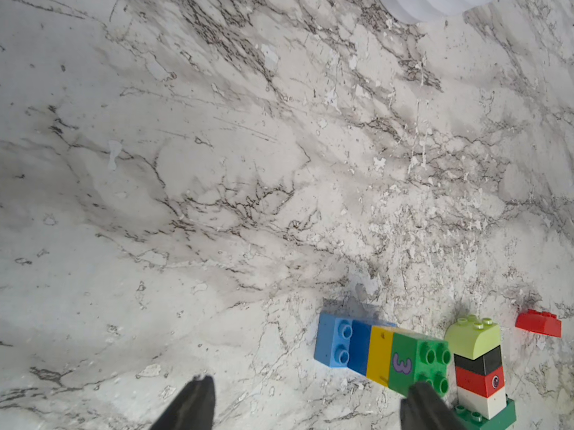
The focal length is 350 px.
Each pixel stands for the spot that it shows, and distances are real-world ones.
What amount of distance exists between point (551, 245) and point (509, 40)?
27.4 centimetres

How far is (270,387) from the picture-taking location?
242 millimetres

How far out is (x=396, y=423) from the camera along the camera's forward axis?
302 millimetres

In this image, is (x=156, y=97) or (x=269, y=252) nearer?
(x=156, y=97)

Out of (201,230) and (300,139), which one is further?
(300,139)

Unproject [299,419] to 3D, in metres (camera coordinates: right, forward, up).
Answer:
(0.010, 0.252, -0.136)

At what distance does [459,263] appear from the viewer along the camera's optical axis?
359 mm

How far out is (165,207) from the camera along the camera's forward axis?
21.0 centimetres

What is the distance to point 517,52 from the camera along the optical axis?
1.481 ft

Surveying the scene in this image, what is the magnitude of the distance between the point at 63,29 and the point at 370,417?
1.067ft

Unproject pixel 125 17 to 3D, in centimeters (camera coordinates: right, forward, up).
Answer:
(-9.3, 20.0, 10.7)

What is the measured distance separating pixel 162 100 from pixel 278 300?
0.144 meters

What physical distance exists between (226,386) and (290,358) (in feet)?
0.156

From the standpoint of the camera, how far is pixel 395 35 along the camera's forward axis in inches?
12.57

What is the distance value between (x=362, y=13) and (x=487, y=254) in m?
0.281

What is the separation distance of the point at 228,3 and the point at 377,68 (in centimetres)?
14.3

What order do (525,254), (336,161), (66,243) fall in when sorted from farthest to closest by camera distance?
(525,254), (336,161), (66,243)

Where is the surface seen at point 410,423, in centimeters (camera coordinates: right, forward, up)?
(3.0, 8.3, -4.6)

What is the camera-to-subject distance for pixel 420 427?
7.5 cm

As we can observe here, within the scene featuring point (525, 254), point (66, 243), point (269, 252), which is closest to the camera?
point (66, 243)

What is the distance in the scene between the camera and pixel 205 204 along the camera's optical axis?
222mm

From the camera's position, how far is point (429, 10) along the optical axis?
29.2 centimetres

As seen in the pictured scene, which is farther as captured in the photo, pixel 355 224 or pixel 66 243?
pixel 355 224
